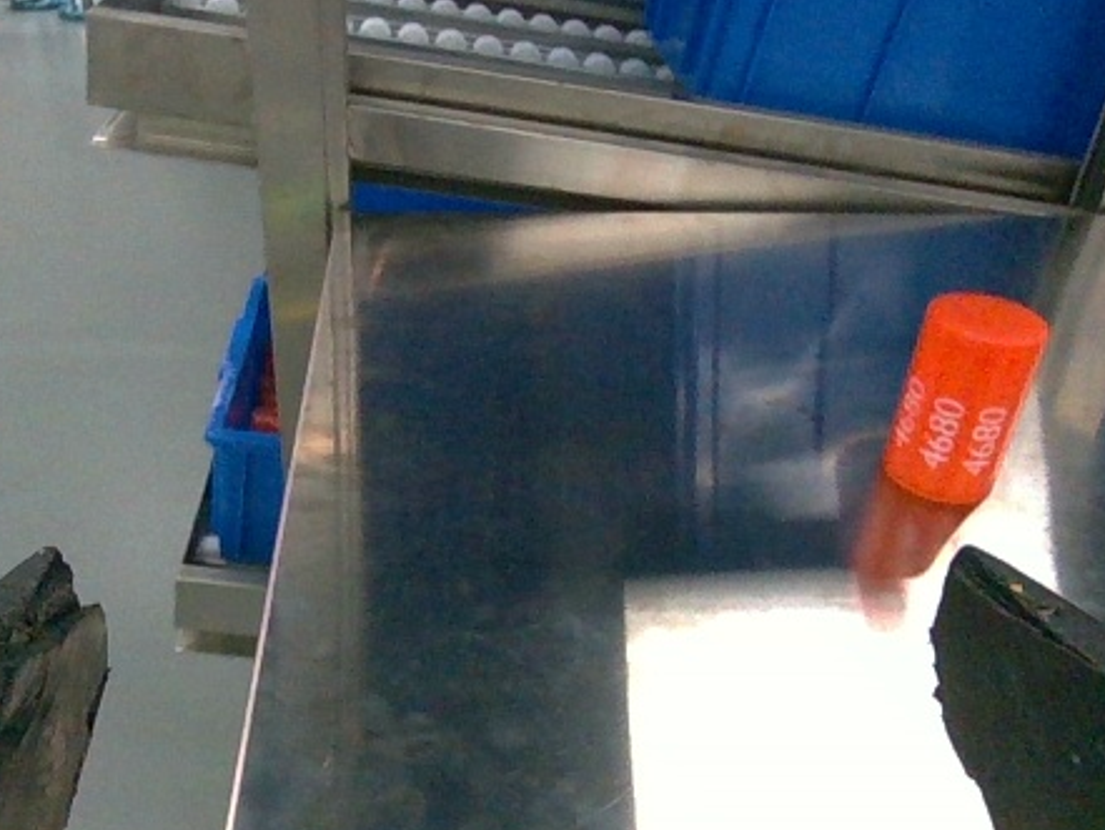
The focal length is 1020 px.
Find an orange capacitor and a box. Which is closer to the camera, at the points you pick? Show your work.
Orange capacitor: at (980, 347), depth ≈ 40.8 cm
Box: at (249, 477), depth ≈ 100.4 cm
Compare the depths: 40.8 < 100.4
Closer to the camera: orange capacitor
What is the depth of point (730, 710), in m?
0.344
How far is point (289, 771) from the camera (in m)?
0.315
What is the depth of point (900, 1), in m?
0.769
